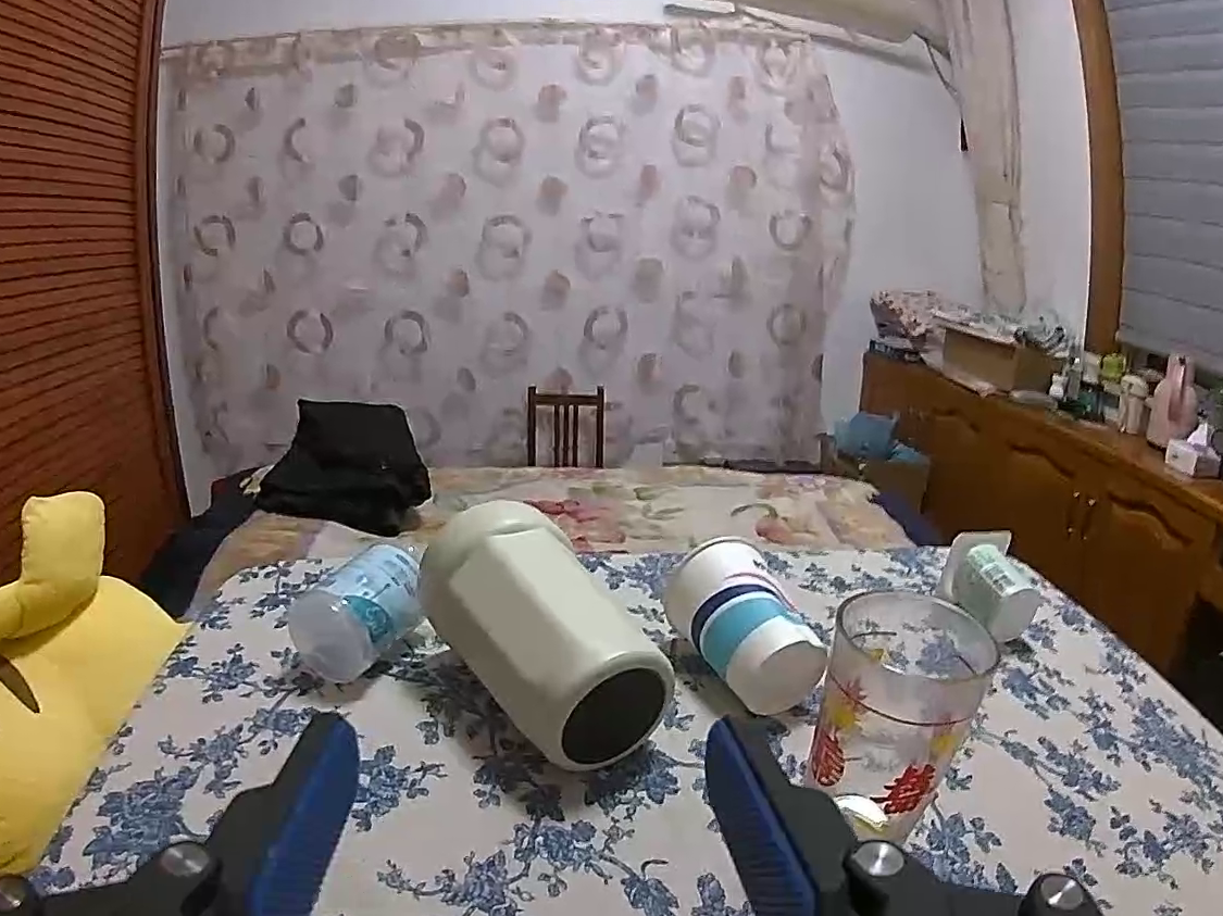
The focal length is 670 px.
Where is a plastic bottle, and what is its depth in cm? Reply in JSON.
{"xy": [362, 609], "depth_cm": 34.0}
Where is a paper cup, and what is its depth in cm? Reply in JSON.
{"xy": [724, 599], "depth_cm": 33.7}
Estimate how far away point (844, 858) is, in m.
0.074
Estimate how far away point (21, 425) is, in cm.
70.7
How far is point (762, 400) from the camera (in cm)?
211.5
